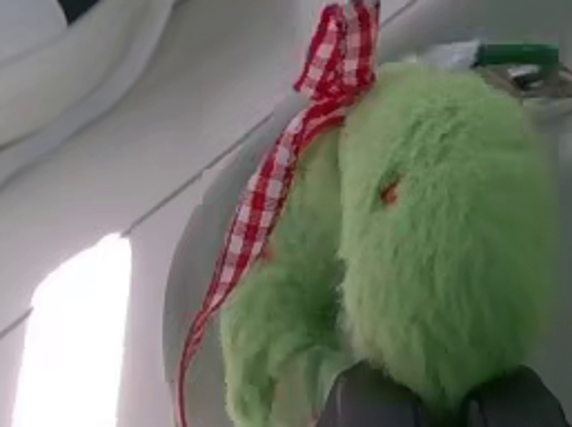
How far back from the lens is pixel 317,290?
4 in.
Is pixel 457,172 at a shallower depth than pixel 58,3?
Yes.
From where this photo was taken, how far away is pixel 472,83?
4 in.
